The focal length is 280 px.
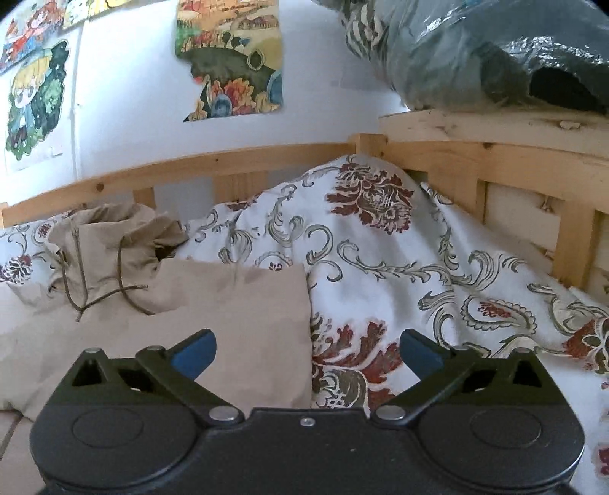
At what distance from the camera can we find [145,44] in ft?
1.503

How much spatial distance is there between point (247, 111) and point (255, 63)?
13.1cm

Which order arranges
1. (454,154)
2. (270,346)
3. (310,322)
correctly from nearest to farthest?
(270,346) → (310,322) → (454,154)

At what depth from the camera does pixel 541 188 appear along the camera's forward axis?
9.58 inches

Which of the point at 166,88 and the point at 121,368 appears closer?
the point at 121,368

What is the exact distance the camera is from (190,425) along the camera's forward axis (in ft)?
0.160

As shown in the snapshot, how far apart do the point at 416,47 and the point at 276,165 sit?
38.2cm

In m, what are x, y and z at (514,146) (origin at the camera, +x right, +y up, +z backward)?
(0.263, 0.148, -0.268)

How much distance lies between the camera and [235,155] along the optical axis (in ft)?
1.855

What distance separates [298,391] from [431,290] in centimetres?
16.1

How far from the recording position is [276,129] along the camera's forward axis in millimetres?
626

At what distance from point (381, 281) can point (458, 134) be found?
0.977 ft

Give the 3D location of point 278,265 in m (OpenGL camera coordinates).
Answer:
(-0.039, -0.003, -0.380)

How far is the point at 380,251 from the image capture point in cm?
34.7

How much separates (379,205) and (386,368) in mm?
278

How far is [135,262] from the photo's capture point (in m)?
0.359

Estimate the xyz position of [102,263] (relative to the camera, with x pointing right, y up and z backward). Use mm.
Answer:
(-298, -1, -334)

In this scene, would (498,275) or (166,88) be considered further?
(166,88)

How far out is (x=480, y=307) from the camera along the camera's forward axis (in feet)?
0.746

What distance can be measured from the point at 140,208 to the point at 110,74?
39.3 cm

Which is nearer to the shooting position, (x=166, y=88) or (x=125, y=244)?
(x=125, y=244)

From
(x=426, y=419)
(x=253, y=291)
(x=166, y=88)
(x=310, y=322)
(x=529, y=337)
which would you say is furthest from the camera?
(x=166, y=88)

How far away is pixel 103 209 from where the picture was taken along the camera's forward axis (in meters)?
0.446
